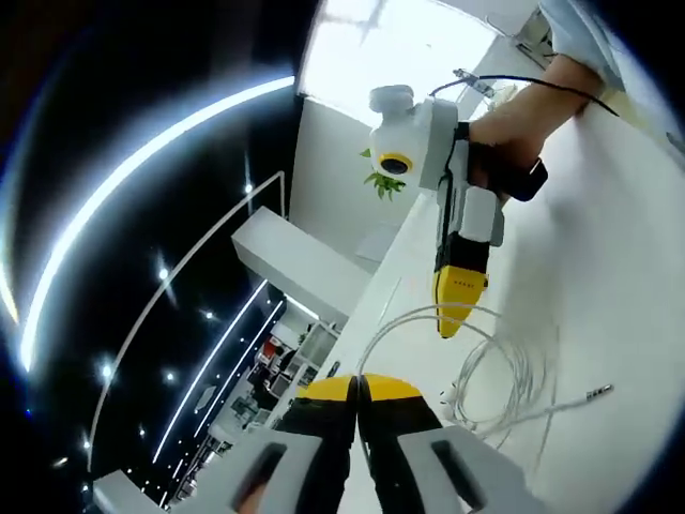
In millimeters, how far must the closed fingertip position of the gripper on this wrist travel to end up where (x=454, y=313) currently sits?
73

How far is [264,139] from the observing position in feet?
7.658

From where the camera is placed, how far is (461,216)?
0.121 meters

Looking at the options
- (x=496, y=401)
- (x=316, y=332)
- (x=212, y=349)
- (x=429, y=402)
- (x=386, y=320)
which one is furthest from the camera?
(x=212, y=349)

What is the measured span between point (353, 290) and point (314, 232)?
163.0 cm

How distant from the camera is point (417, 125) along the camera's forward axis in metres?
0.128

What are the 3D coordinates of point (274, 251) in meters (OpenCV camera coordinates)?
(-1.013, -0.238, 2.805)

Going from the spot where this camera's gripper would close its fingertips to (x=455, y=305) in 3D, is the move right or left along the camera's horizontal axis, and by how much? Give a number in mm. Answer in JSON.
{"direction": "right", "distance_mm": 67}

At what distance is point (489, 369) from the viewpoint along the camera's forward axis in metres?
0.149

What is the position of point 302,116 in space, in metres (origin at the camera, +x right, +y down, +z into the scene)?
(-0.633, -1.925, 2.316)

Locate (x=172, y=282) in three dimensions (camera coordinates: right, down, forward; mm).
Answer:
(-2469, 174, 2376)

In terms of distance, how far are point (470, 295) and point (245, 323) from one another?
17.432 ft

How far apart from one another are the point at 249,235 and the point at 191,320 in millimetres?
1929

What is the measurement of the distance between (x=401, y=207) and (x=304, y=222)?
189.1 cm

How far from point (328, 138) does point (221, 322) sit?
3850 mm

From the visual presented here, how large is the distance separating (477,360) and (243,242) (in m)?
3.045

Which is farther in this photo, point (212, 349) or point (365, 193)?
point (212, 349)

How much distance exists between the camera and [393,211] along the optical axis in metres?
2.791

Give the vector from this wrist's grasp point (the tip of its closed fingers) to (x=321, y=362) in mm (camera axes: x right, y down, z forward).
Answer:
(-294, 836, 1894)

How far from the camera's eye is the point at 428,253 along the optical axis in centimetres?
54.7

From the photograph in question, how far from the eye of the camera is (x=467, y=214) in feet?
0.384

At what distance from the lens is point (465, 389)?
0.521ft

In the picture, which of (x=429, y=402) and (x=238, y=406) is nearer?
(x=429, y=402)

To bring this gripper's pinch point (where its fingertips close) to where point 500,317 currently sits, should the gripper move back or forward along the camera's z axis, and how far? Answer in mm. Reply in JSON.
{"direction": "forward", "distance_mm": 50}

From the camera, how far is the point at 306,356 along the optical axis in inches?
79.31

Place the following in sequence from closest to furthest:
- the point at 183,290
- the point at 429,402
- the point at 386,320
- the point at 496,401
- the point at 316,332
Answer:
1. the point at 496,401
2. the point at 429,402
3. the point at 386,320
4. the point at 316,332
5. the point at 183,290

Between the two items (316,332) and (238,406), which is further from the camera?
(238,406)
